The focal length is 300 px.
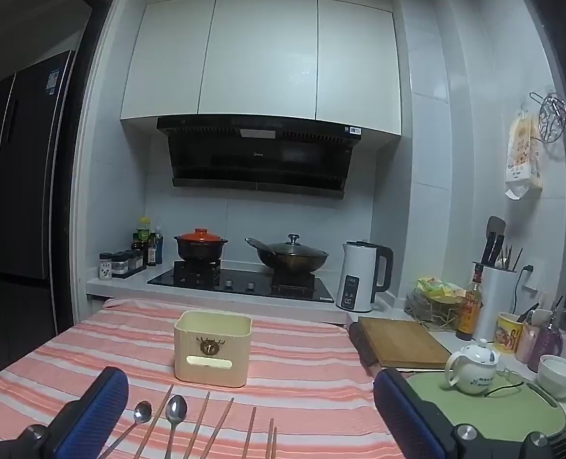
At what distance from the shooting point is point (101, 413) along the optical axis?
0.07 meters

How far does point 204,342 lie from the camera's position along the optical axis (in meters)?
0.55

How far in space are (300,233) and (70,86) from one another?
1338 mm

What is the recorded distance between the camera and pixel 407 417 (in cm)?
7.8

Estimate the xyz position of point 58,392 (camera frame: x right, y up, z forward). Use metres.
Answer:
(-0.442, -0.306, 0.396)

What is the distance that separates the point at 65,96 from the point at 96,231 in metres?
0.61

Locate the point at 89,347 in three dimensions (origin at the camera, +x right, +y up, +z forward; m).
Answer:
(-0.496, -0.289, 0.605)

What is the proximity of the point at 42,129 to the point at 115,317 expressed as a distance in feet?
2.92

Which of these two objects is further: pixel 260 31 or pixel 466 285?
pixel 260 31

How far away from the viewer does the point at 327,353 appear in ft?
2.53

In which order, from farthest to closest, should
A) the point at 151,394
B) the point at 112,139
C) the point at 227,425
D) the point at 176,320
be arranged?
the point at 112,139
the point at 176,320
the point at 151,394
the point at 227,425

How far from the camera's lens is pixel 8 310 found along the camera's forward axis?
0.94 meters

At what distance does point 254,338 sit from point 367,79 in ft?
3.83

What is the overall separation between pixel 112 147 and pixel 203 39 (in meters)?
0.66

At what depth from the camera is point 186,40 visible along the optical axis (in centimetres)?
116.8

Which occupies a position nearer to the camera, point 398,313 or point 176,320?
point 176,320

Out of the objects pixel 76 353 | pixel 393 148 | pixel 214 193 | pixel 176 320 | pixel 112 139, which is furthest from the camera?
pixel 214 193

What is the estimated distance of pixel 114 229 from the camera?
1.24 m

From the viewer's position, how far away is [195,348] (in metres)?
0.55

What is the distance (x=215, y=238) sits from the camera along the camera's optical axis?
1.31 metres

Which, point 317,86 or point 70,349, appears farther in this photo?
point 317,86

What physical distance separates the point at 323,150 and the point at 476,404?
1.21 metres

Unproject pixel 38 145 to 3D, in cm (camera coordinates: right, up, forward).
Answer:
(-100.9, 41.8, 92.3)
